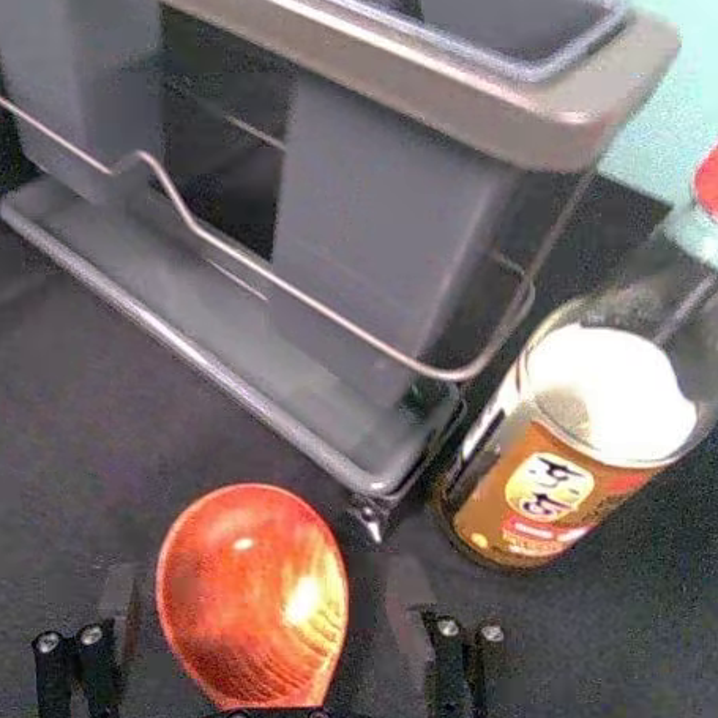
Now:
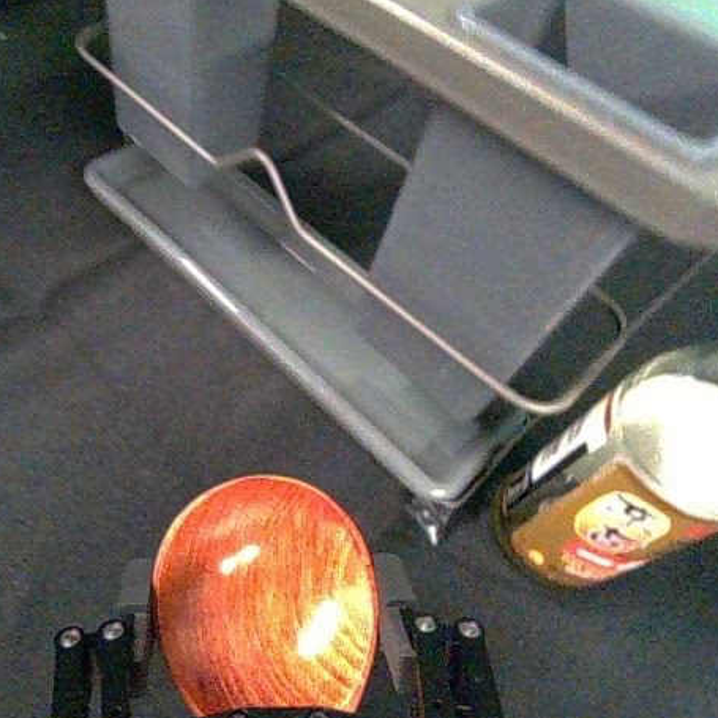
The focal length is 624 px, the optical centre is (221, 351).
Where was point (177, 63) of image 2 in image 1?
[64, 82]
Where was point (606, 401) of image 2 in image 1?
[516, 364]
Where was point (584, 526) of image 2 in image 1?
[515, 496]
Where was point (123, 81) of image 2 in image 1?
[17, 105]
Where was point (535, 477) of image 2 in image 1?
[466, 454]
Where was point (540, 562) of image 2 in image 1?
[484, 545]
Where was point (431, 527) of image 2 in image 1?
[372, 524]
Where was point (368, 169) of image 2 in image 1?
hidden
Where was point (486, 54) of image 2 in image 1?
[323, 13]
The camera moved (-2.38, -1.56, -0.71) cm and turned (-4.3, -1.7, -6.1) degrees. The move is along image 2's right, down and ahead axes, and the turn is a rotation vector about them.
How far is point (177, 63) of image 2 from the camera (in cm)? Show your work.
In image 1: (64, 82)
Lens distortion: small
With the camera's turn undone = (64, 82) rotated by (4.3, 1.7, 6.1) degrees = (111, 12)
Shift in x = 111 - 177 = -66 px
Pixels from centre = 111 - 221 = -110 px
Depth = (focal length · move right - pixels from centre · move ahead) / shift = (624 · (-2.38) - (-110) · (-0.71)) / (-66) = (-1485.12 - 78.1) / (-66) = -1563.22 / (-66) = 23.7 cm
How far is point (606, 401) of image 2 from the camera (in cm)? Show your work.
In image 1: (516, 364)
Lens distortion: small
With the camera's turn undone = (516, 364) rotated by (4.3, 1.7, 6.1) degrees = (538, 350)
Shift in x = 538 - 606 = -68 px
Pixels from centre = 538 - 221 = 317 px
Depth = (focal length · move right - pixels from centre · move ahead) / shift = (624 · (-2.38) - 317 · (-0.71)) / (-68) = (-1485.12 - (-225.07)) / (-68) = -1260.05 / (-68) = 18.5 cm
